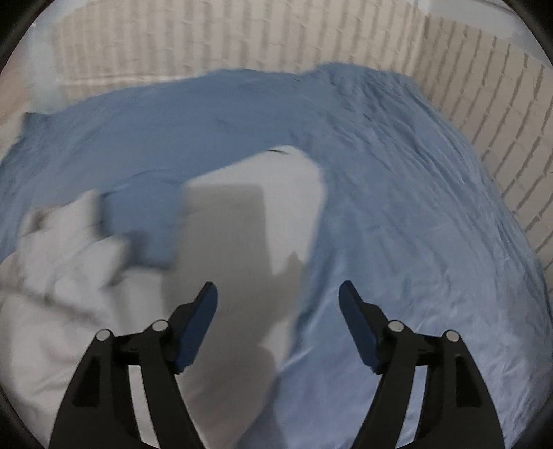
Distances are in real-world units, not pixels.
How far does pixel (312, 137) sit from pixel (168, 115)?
393mm

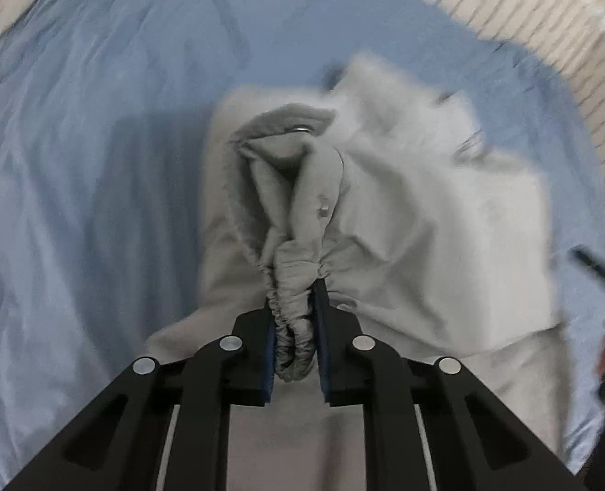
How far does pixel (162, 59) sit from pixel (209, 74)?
71mm

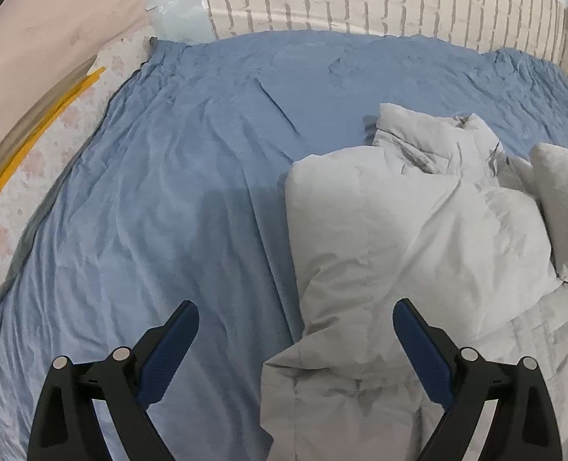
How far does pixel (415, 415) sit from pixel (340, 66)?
676mm

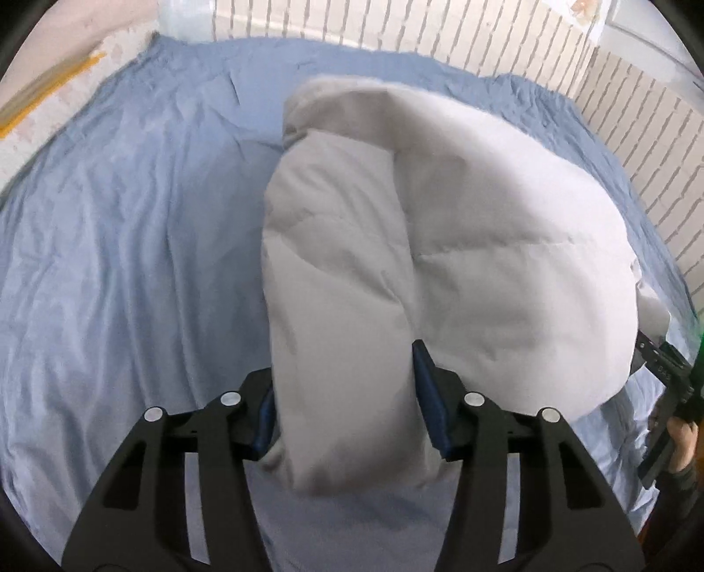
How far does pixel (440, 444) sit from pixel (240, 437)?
56mm

